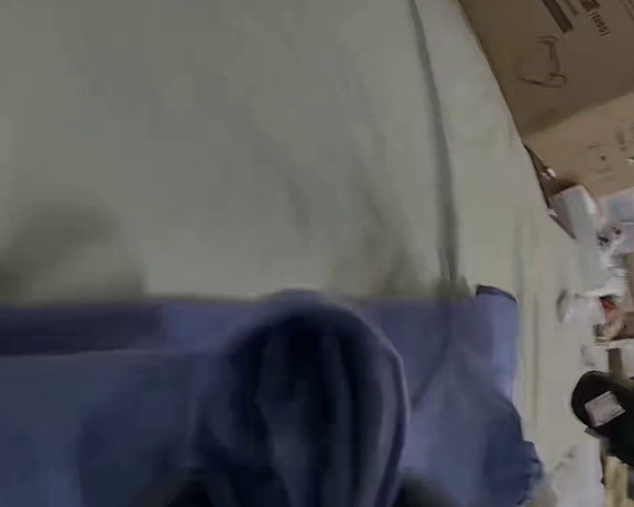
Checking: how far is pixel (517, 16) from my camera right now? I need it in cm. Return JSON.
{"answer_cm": 74.3}

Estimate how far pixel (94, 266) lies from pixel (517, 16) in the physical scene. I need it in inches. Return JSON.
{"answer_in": 39.7}

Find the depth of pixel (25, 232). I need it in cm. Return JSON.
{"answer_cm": 12.1}

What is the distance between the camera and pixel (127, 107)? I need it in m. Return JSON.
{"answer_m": 0.167}

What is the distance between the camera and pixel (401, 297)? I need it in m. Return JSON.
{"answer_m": 0.262}

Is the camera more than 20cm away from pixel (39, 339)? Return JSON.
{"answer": false}

